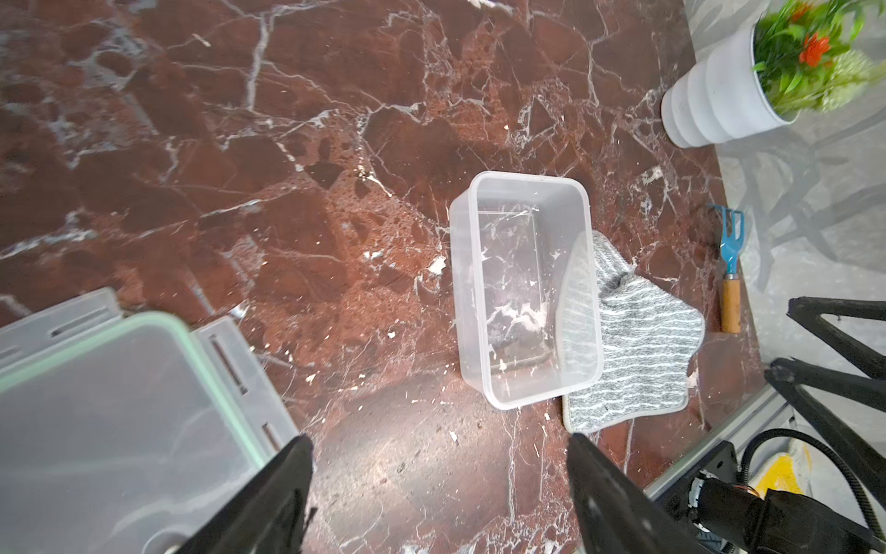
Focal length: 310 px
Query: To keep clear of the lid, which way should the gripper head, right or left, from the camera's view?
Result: Right.
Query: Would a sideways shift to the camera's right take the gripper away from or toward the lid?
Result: Away from.
